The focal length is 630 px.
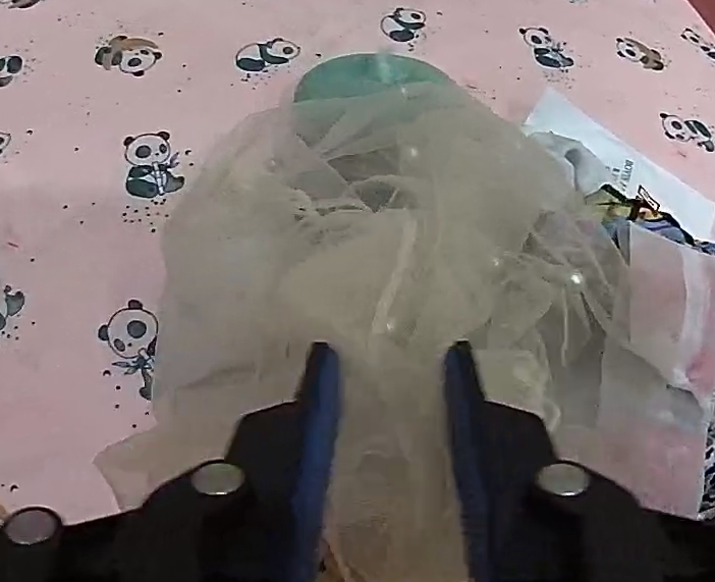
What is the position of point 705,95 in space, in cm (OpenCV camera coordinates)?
(22.0, -11.7, 33.8)

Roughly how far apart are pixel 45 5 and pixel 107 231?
0.562ft

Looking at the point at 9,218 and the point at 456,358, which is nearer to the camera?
the point at 456,358

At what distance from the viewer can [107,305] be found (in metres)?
0.219

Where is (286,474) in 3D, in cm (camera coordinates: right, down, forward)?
(-1.0, 2.6, 8.6)

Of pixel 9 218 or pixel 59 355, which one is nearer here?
pixel 59 355

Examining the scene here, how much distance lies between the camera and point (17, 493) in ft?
0.594

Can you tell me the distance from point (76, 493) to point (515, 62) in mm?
296

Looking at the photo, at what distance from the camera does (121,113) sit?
26.4cm

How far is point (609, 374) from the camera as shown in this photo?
0.150 meters

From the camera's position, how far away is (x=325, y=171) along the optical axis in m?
0.158

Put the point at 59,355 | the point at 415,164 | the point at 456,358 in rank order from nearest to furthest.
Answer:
the point at 456,358 → the point at 415,164 → the point at 59,355

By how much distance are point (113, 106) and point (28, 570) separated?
0.801 feet

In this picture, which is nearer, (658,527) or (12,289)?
(658,527)

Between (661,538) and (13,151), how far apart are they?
277mm

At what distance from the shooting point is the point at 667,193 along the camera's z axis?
28.0 centimetres

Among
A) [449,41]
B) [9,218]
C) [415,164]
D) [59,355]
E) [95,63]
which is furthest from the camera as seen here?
[449,41]

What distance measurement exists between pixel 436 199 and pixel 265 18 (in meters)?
0.213

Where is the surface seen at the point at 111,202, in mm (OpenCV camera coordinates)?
(-100, -33, 240)

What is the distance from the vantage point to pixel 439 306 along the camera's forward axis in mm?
132

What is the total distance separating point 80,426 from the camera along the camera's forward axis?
196 millimetres

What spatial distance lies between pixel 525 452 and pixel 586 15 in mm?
358

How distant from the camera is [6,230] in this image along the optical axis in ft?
0.744
